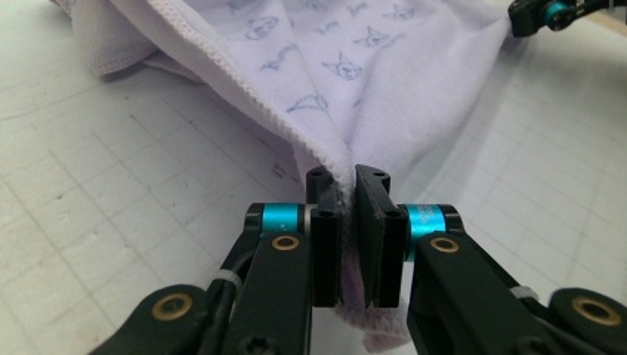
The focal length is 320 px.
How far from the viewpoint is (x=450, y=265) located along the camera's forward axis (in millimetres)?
65

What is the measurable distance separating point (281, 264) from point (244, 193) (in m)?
0.09

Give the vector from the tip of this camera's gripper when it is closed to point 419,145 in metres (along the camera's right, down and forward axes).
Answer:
(0.043, -0.023, 0.047)

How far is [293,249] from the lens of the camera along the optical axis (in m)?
0.07

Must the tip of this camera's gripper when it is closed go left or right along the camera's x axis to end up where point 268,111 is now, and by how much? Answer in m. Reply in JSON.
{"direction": "left", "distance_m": 0.025}

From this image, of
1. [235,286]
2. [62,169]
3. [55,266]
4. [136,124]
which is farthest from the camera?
[136,124]

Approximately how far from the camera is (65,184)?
0.14 metres

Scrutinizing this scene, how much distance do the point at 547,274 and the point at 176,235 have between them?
0.558 ft

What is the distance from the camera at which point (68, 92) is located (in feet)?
0.57

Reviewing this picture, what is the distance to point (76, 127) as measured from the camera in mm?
160

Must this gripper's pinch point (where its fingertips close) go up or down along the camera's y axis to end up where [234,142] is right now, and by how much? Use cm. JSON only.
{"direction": "up", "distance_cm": 2.6}

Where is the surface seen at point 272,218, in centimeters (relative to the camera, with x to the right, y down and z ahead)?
(-1.1, 1.1, 8.5)

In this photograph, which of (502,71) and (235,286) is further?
(502,71)

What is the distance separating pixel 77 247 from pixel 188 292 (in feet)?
0.33

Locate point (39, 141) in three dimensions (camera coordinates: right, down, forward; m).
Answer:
(-0.131, -0.017, 0.152)

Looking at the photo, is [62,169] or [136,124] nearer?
[62,169]

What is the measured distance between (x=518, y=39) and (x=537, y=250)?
21.9 cm

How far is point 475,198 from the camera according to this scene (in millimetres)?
170

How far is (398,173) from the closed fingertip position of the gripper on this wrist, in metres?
0.06

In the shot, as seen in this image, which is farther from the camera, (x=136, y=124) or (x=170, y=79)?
(x=170, y=79)

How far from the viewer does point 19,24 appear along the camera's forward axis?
200 millimetres

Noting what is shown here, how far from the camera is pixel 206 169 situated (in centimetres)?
15.7

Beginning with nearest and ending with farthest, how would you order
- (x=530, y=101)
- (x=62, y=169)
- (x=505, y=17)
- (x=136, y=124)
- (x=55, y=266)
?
(x=55, y=266)
(x=62, y=169)
(x=136, y=124)
(x=530, y=101)
(x=505, y=17)

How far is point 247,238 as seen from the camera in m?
0.08

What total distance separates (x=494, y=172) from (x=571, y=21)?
0.454ft

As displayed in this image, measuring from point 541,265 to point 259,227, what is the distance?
0.14 meters

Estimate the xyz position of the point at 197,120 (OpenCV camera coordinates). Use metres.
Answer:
(-0.063, -0.031, 0.174)
